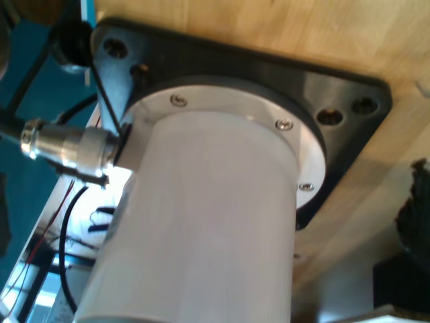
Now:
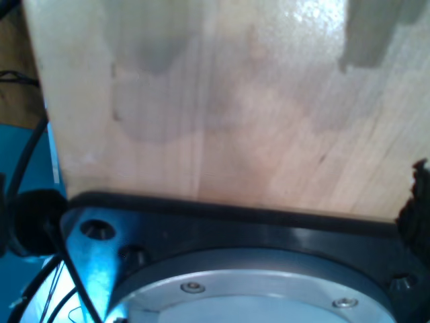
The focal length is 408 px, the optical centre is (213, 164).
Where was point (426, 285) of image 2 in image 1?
[349, 123]
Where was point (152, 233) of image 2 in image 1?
[153, 55]
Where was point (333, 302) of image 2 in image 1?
[276, 123]
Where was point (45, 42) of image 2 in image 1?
out of view
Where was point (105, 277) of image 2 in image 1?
[120, 92]
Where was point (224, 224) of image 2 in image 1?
[203, 51]
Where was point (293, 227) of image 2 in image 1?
[252, 60]
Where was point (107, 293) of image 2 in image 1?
[122, 105]
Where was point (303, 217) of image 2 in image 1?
[260, 54]
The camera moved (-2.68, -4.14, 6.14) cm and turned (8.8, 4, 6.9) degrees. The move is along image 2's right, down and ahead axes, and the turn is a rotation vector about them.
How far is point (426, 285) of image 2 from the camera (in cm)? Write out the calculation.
Match in image 1: (349, 123)
Lens distortion: small
Corrected for the turn = (349, 123) rotated by (-8.8, -4, -6.9) degrees = (315, 172)
Parallax in y = 172 - 285 = -113 px
Pixels from centre = 172 - 164 = 8 px
Depth = (focal length * move down - pixels from centre * move ahead) / parallax = (408 * (-4.14) - 8 * 6.14) / (-113) = (-1689.12 - 49.12) / (-113) = -1738.24 / (-113) = 15.4 cm
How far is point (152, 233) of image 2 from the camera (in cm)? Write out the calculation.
Match in image 1: (153, 55)
Lens distortion: small
Corrected for the turn = (153, 55) rotated by (-8.8, -4, -6.9) degrees = (117, 128)
Parallax in y = 128 - 233 = -105 px
Pixels from centre = 128 - 164 = -36 px
Depth = (focal length * move down - pixels from centre * move ahead) / parallax = (408 * (-4.14) - (-36) * 6.14) / (-105) = (-1689.12 - (-221.04)) / (-105) = -1468.08 / (-105) = 14.0 cm
